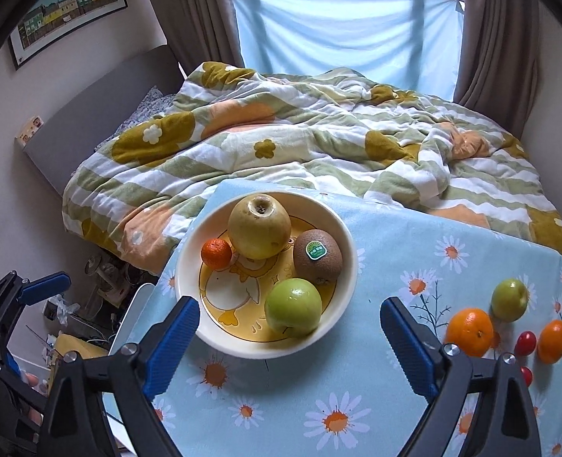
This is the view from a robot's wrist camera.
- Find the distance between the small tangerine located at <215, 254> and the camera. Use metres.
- 0.255 m
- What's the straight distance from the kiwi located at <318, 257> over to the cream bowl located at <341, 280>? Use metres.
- 0.035 m
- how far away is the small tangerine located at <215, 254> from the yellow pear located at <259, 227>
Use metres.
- 0.062 m
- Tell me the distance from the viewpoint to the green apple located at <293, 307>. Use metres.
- 0.186 m
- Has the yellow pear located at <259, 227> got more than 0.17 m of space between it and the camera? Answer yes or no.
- yes
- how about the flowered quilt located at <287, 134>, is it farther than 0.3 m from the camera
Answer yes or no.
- yes
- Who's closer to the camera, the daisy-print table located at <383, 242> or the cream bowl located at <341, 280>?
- the cream bowl
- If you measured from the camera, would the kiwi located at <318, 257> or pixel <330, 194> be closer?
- the kiwi located at <318, 257>
